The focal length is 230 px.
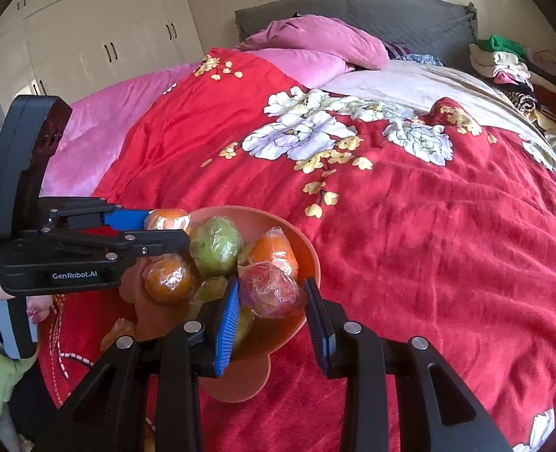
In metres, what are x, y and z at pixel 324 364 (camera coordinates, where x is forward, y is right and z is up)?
(0.067, 0.016, -0.047)

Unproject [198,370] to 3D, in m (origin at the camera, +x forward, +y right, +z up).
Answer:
(0.062, -0.026, -0.048)

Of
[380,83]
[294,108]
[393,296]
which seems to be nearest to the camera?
[393,296]

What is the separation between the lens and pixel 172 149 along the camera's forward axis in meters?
0.36

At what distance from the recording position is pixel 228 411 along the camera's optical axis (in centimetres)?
10.2

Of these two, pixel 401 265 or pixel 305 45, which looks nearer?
pixel 401 265

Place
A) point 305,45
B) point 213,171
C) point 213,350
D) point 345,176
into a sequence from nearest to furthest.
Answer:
point 213,350 < point 345,176 < point 213,171 < point 305,45

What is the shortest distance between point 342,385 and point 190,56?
3028mm

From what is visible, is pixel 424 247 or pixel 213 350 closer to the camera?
pixel 213 350

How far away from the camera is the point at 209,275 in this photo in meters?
0.17

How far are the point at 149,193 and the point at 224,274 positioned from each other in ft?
0.67

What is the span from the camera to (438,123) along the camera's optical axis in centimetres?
27.8

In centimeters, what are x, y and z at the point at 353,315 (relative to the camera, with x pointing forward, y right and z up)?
(13.1, 4.7, -5.6)

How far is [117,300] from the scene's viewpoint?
6.82 inches

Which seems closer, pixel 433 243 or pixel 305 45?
pixel 433 243

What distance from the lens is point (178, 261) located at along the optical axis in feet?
0.55

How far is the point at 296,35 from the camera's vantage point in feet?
1.98

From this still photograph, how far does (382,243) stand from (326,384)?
11.0 cm

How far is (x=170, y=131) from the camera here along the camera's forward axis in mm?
348

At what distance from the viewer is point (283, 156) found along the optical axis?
0.27 metres

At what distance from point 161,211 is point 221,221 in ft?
0.17

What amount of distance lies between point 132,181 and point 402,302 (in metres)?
0.41

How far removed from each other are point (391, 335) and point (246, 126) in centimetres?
38.1
